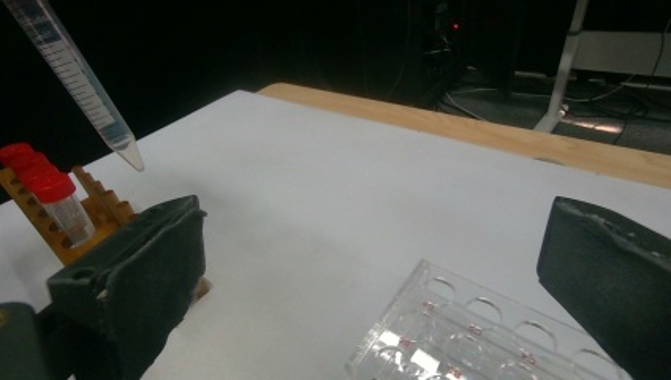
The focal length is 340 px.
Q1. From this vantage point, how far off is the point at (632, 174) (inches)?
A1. Maybe 14.3 in.

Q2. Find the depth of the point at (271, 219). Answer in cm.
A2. 36.3 cm, roughly.

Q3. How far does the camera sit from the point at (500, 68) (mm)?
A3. Depth: 1617 mm.

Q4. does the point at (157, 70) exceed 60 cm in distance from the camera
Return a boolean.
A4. True

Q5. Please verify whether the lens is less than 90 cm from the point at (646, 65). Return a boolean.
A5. False

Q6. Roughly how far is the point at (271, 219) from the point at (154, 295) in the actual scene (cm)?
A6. Best guess: 29.7 cm.

